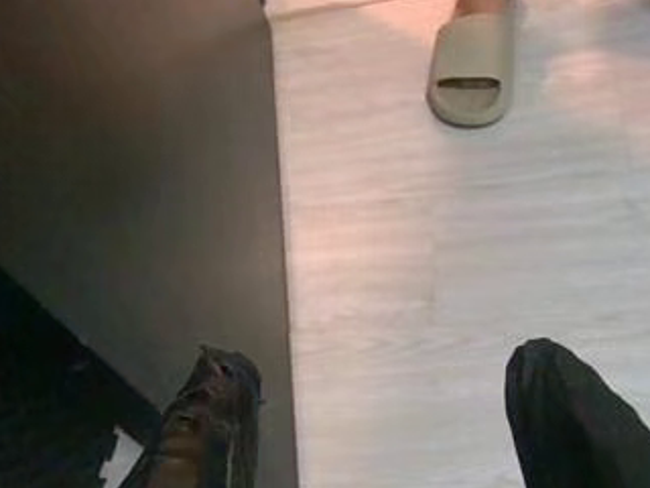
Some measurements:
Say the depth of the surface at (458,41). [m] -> 1.00 m.
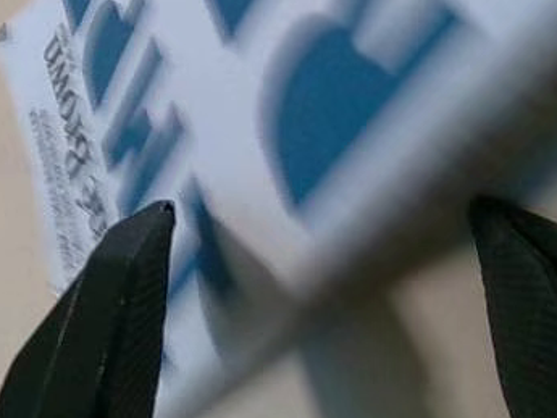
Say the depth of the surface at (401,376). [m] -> 0.11 m.
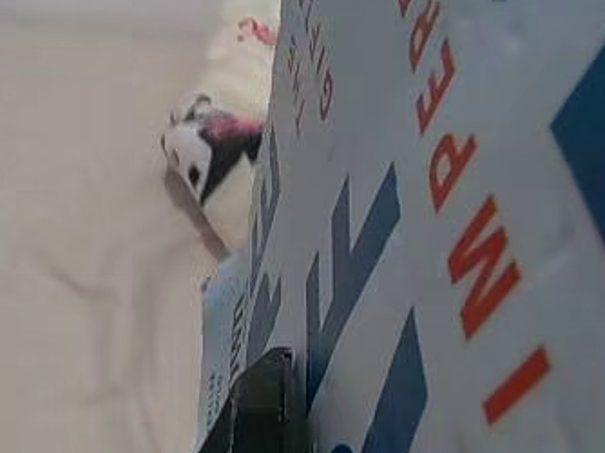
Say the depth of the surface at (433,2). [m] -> 0.09 m.
